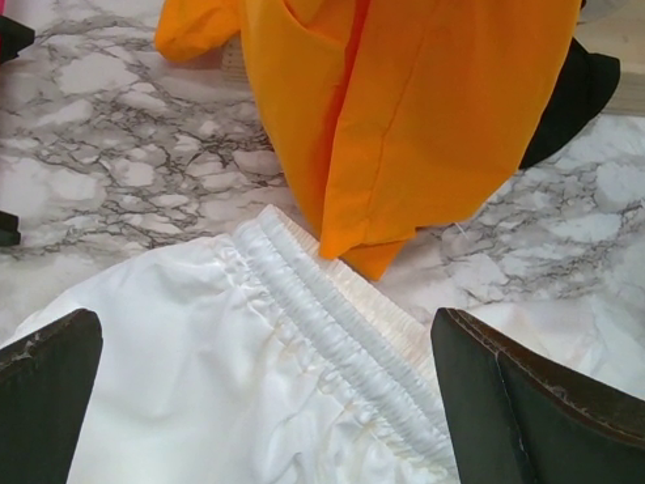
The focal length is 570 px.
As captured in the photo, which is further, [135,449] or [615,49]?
[615,49]

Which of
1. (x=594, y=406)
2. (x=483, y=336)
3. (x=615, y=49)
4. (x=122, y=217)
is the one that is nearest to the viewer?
(x=594, y=406)

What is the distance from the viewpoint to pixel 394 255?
1.322 feet

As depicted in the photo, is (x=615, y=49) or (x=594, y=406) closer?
(x=594, y=406)

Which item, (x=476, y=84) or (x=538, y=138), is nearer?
(x=476, y=84)

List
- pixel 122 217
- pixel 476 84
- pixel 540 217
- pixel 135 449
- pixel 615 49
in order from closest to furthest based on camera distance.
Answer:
pixel 476 84 < pixel 135 449 < pixel 122 217 < pixel 540 217 < pixel 615 49

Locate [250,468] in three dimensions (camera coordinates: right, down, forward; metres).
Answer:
(-0.034, 0.107, 0.264)

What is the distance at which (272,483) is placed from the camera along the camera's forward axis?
0.864 ft

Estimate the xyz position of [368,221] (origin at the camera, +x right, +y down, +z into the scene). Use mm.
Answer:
(27, -12, 344)

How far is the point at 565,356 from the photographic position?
37.4 centimetres

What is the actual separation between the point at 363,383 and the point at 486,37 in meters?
0.175

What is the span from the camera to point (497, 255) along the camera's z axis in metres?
0.450

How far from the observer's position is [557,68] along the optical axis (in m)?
0.276

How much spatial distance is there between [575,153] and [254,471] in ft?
1.365

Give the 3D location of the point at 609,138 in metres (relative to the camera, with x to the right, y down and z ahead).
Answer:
(0.271, -0.098, 0.547)

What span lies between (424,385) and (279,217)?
0.114 meters

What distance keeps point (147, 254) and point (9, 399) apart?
0.726 ft

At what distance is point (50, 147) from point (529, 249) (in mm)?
373

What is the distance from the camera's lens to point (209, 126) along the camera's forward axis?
43.8 centimetres

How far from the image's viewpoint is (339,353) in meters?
0.288

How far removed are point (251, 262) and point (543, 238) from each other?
0.901 feet

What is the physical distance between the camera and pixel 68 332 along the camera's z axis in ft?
0.403

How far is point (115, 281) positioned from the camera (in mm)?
312
